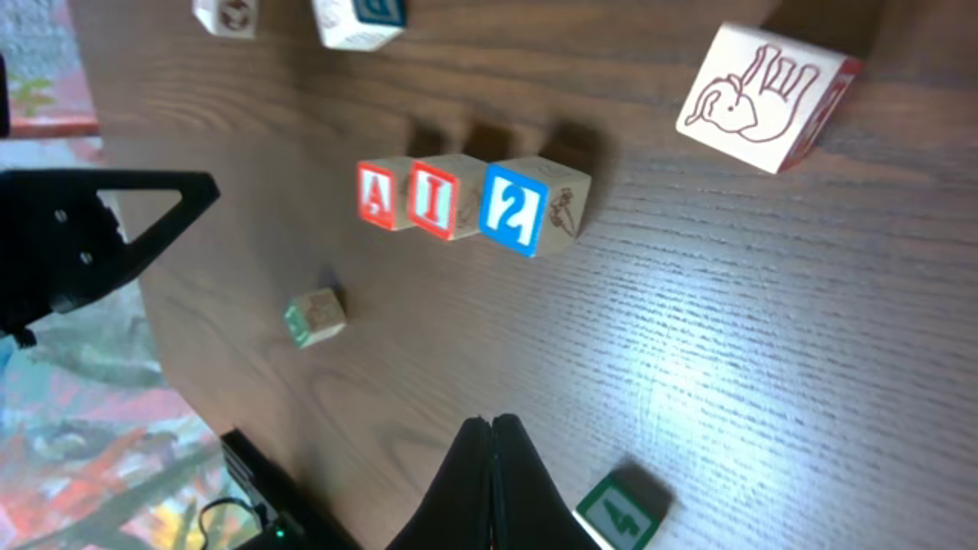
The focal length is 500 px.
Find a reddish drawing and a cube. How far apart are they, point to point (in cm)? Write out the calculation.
Reddish drawing: pixel (744, 104), depth ≈ 12.7 cm
Cube: pixel (446, 176), depth ≈ 20.8 cm
Offset across the image ≈ 8.3 cm
Depth offset = 20.8 − 12.7 = 8.1 cm
Straight-line distance = √(offset across the image² + depth offset²) = √(8.3² + 8.1²) = 11.6 cm
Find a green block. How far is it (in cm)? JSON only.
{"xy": [627, 526], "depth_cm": 21.0}
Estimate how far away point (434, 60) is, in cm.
23.8
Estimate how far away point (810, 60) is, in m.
0.116
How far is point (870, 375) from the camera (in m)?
0.149
